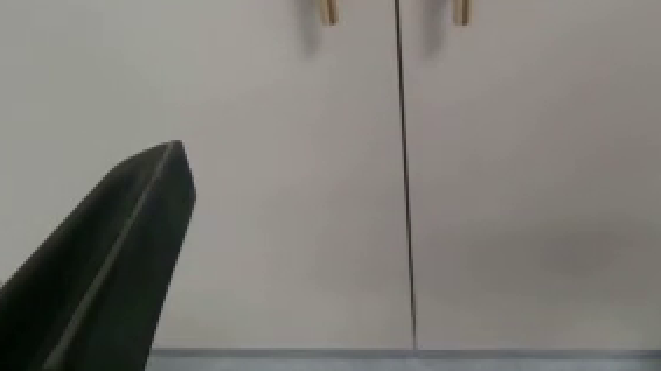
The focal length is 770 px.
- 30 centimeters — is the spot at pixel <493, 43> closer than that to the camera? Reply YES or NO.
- NO
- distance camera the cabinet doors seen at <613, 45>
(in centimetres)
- 45.9 centimeters
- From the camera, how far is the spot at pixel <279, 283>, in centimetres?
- 68.8 centimeters
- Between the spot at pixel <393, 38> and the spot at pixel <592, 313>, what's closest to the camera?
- the spot at pixel <393, 38>
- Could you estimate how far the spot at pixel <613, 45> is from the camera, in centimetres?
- 45.9 centimeters
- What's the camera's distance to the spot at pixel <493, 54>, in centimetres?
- 47.4 centimeters
